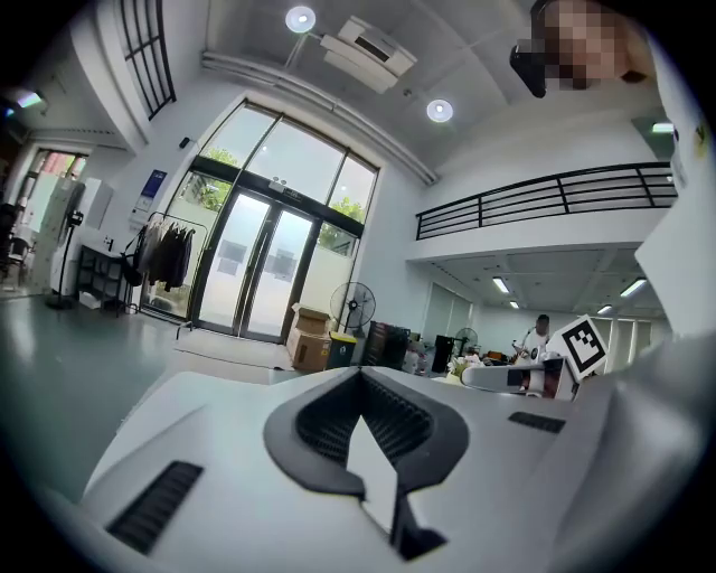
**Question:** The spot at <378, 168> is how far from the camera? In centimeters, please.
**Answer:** 365.3 cm

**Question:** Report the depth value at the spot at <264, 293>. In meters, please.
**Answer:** 2.581 m

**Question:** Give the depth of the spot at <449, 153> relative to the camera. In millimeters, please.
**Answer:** 3399 mm

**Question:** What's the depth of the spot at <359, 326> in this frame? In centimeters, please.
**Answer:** 296.4 cm

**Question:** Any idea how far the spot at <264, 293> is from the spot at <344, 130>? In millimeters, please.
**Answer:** 3670 mm

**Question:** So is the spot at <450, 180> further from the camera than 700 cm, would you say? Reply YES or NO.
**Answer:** NO

